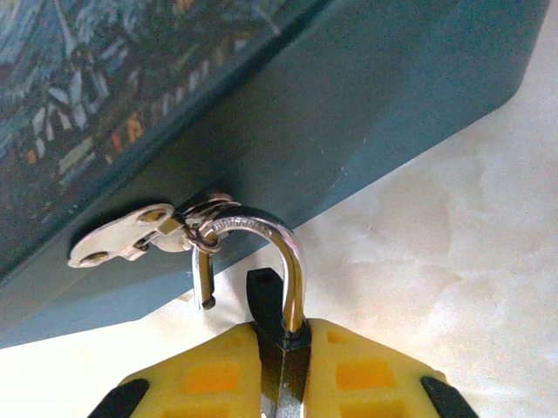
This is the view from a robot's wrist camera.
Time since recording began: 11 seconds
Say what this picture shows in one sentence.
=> A yellow gripper holds an open padlock at the metal latch of a dark blue-green box.
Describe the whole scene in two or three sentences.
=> A dark blue-green box with a colourful painted top sits on a pale surface. Its side has a shiny metal latch with a small ring. Two yellow gripper fingers come in from the bottom edge and hold a dark padlock whose shackle is open.
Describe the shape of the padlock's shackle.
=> It is a curved hook shape, like an upside-down U.
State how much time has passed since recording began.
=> 11 seconds have passed since recording began.
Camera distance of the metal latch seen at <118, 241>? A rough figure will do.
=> approx. 62 millimetres
